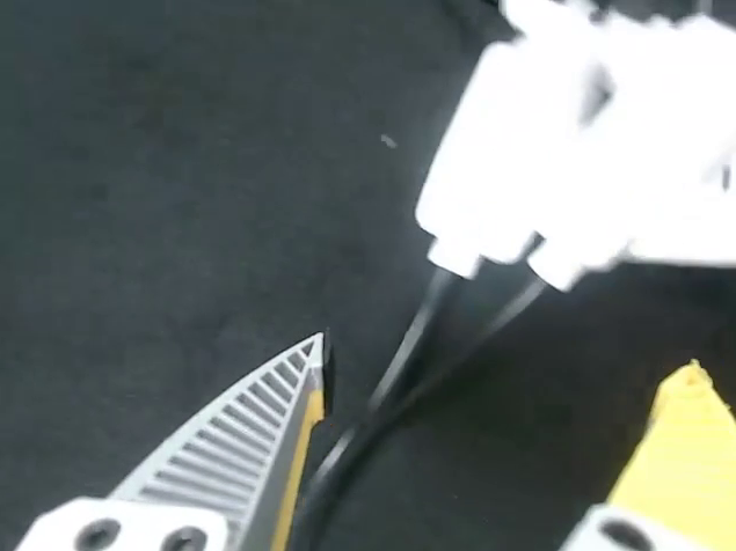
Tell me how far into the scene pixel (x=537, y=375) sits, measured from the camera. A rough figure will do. approximately 15 cm
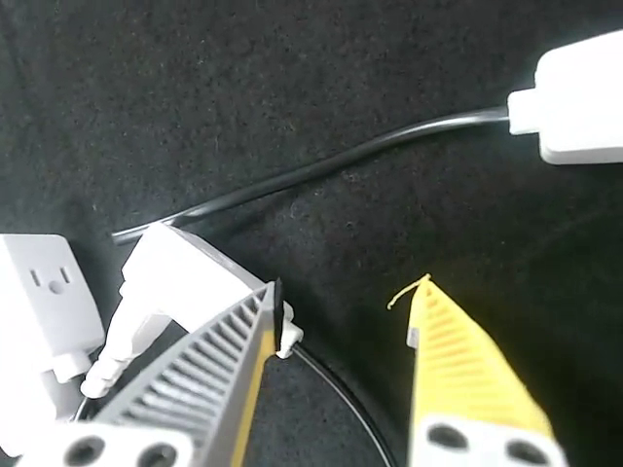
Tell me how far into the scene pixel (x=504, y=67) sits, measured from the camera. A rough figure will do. approximately 14 cm
